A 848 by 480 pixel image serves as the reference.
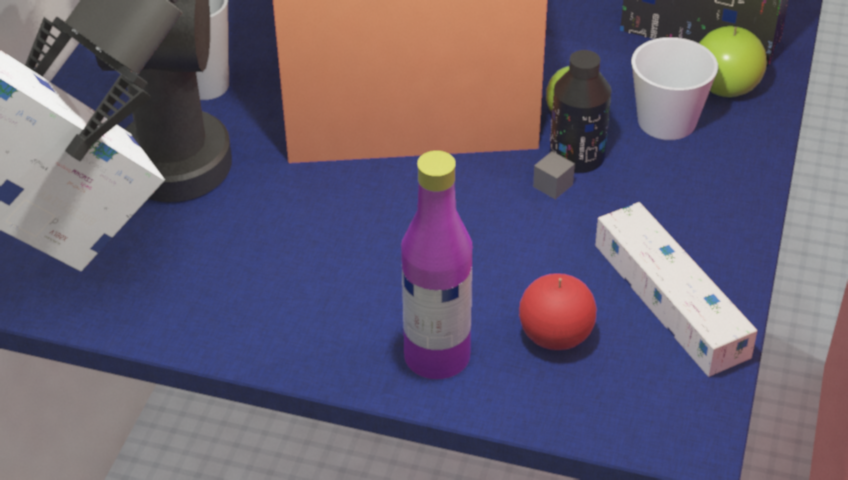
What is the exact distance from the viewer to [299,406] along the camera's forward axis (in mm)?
1342

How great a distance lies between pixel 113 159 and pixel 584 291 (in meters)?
0.467

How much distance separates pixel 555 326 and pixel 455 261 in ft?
0.433

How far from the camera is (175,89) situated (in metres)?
1.447

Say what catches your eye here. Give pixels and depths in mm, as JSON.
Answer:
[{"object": "cube", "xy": [553, 175], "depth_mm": 1496}, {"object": "bottle", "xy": [436, 275], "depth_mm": 1252}]

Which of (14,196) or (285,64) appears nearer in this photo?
(14,196)

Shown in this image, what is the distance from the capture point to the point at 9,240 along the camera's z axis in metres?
1.478

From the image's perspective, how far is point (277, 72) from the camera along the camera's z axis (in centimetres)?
166.5

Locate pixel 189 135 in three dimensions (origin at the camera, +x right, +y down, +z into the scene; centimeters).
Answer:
(-23.3, -10.4, 149.3)

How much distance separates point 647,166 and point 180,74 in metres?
0.483

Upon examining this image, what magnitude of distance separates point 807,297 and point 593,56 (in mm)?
1185

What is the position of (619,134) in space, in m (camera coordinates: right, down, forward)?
(0.206, -0.111, 1.584)

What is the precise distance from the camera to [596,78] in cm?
147.9

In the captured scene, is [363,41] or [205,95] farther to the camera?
[205,95]

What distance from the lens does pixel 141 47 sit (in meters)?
1.036

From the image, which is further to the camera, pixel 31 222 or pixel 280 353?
pixel 280 353

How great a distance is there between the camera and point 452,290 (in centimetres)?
126.9

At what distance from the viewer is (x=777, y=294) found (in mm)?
2531
